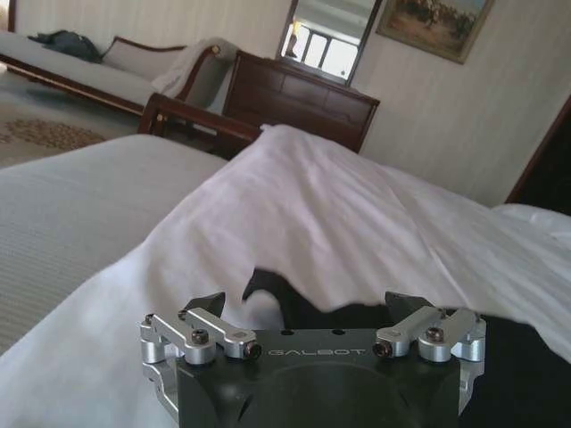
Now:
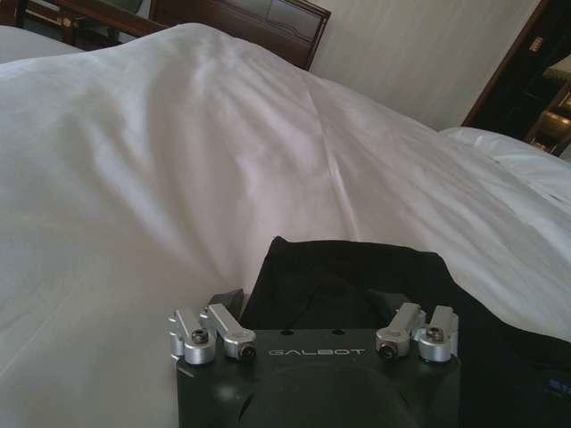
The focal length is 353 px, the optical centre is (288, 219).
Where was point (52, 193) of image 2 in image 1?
[314, 283]
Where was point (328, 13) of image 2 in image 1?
[377, 101]
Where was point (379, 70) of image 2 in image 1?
[424, 147]
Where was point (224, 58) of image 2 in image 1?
[319, 160]
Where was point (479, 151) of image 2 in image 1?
[536, 228]
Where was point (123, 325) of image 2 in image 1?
hidden
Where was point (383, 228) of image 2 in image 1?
[484, 304]
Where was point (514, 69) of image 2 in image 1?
[558, 143]
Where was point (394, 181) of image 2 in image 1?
[477, 265]
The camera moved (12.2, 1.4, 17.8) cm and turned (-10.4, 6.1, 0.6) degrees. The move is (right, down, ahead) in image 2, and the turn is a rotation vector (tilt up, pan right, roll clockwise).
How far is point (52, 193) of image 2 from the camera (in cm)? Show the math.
Same point in image 1: (314, 283)
Lens distortion: small
Corrected for the turn = (314, 283) rotated by (10.4, -6.1, -0.6) degrees = (276, 218)
Parallax in x = 276 − 52 = 224 px
Pixels from centre = 276 − 288 = -12 px
Depth = (focal length × move right − pixels from centre × move ahead) ÷ parallax = (353 × 12.2 − (-12) × 17.8) ÷ 224 = (4306.6 − (-213.6)) ÷ 224 = 4520.2 ÷ 224 = 20.2 cm
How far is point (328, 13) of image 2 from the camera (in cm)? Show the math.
Same point in image 1: (377, 101)
Lens distortion: small
Corrected for the turn = (377, 101) rotated by (10.4, -6.1, -0.6) degrees = (342, 27)
Parallax in x = 342 − 328 = 14 px
Pixels from centre = 342 − 288 = 54 px
Depth = (focal length × move right − pixels from centre × move ahead) ÷ parallax = (353 × 12.2 − 54 × 17.8) ÷ 14 = (4306.6 − 961.2) ÷ 14 = 3345.4 ÷ 14 = 239.0 cm
